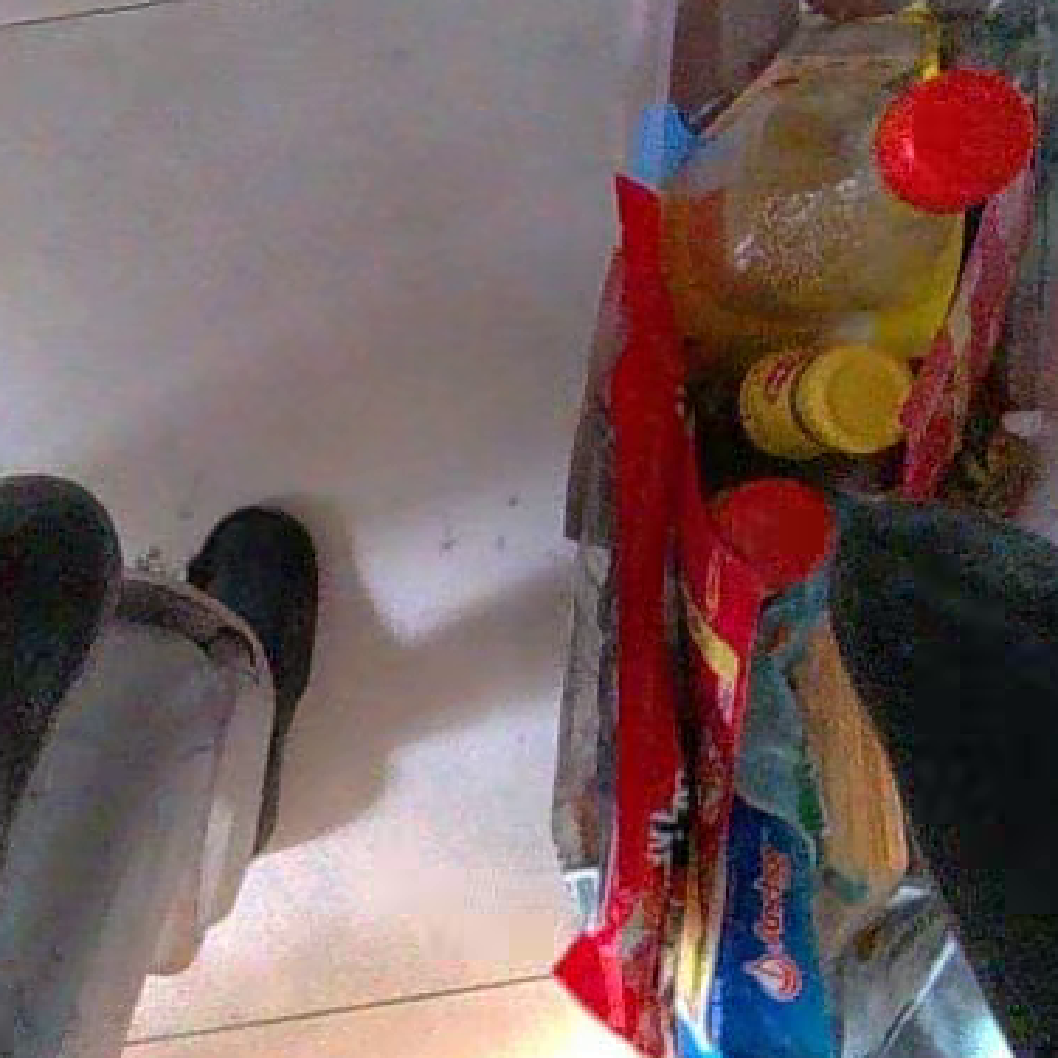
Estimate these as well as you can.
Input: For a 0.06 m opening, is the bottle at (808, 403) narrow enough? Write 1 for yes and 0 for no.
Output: 1
